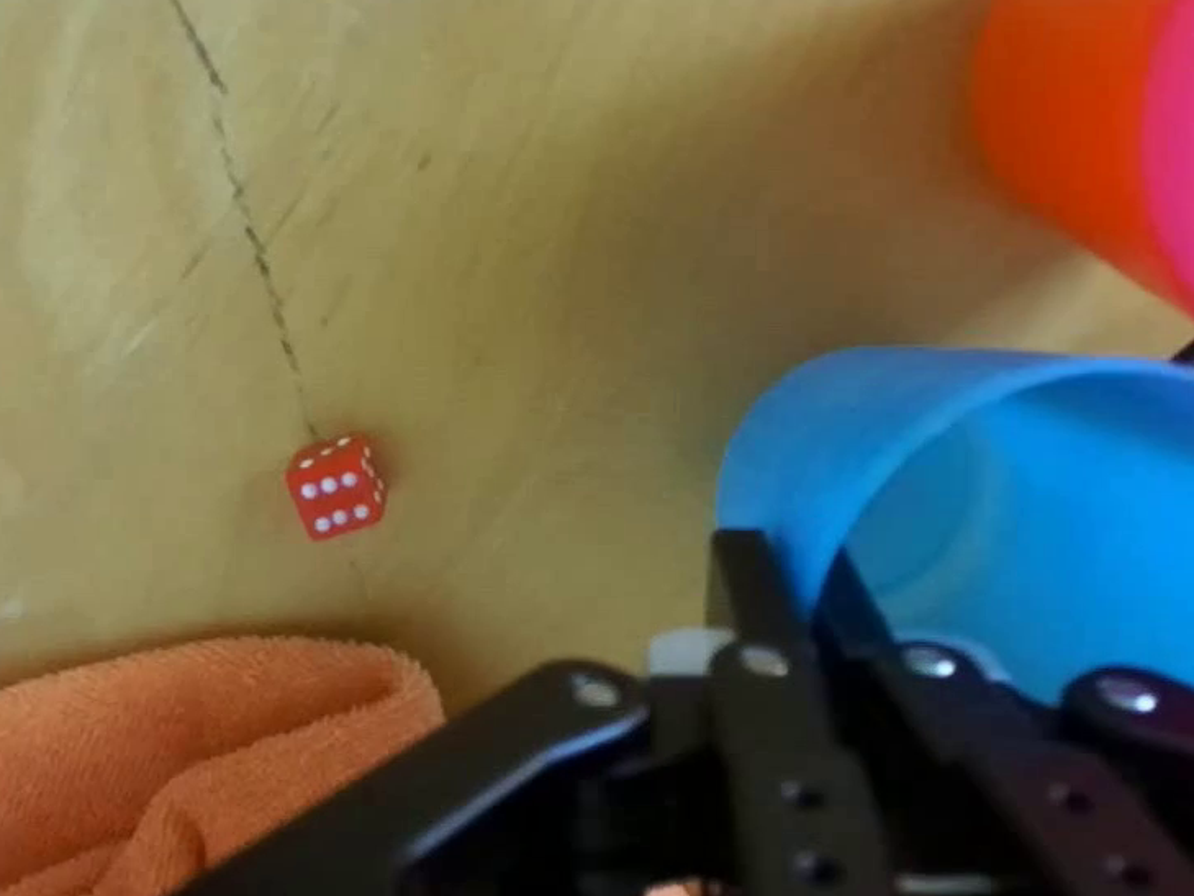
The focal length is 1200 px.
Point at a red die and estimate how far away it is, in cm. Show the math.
Pixel: (338, 488)
Endpoints: (322, 441), (352, 533)
Size in the image = √((352 - 322)² + (533 - 441)²) = 97 px
True size ≈ 1.9 cm
Distance from the camera = focal length × true size / size in the image = 1200 × 1.9 / 97 = 23.5 cm
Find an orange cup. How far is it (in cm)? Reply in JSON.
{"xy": [1055, 85], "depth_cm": 18.2}
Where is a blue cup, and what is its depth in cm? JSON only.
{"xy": [1150, 510], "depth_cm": 18.6}
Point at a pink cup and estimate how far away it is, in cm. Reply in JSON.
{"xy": [1193, 153], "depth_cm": 14.0}
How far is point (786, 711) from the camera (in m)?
0.12
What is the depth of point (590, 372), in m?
0.24
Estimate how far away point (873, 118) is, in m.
0.23
